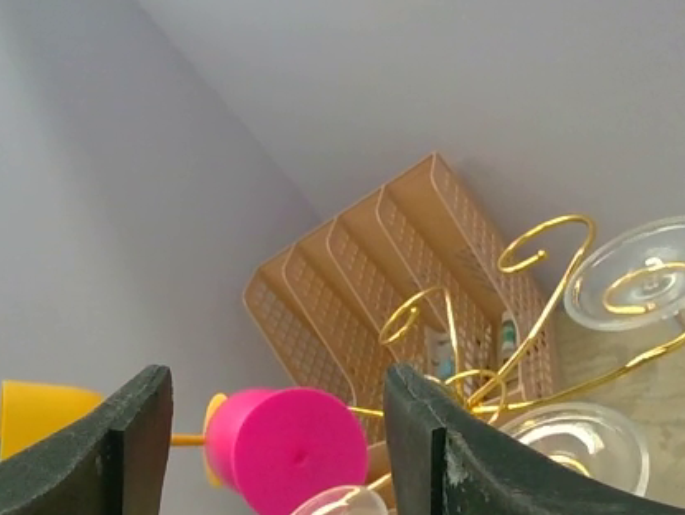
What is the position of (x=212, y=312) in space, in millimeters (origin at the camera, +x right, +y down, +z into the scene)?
(-192, 81, 938)

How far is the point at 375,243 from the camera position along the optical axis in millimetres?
896

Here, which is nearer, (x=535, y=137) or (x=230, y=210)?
(x=535, y=137)

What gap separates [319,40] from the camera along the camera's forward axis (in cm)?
83.3

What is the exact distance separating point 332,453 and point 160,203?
0.66 metres

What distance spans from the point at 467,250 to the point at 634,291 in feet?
1.94

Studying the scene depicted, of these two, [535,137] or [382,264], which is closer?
[535,137]

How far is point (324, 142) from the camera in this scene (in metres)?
0.96

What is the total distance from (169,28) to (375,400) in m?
0.62

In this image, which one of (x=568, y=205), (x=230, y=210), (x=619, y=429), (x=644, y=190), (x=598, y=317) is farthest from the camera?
(x=230, y=210)

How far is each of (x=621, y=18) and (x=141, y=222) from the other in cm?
62.4

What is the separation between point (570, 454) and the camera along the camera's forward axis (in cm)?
23.3

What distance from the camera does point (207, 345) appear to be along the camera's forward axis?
36.34 inches

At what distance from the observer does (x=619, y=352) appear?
75.8 centimetres

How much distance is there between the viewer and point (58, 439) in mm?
95

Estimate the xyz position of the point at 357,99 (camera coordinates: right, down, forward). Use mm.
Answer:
(18, -204, 870)

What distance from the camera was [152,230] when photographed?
90.7 centimetres

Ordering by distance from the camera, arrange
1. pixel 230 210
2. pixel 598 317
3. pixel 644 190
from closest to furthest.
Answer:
pixel 598 317 < pixel 644 190 < pixel 230 210

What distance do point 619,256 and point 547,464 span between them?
0.24 meters

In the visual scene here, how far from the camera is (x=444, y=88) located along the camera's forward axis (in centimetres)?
78.5

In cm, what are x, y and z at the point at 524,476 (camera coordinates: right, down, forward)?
(2.3, 2.8, 8.4)

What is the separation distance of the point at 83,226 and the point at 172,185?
0.483 feet

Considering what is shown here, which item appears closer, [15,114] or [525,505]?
[525,505]
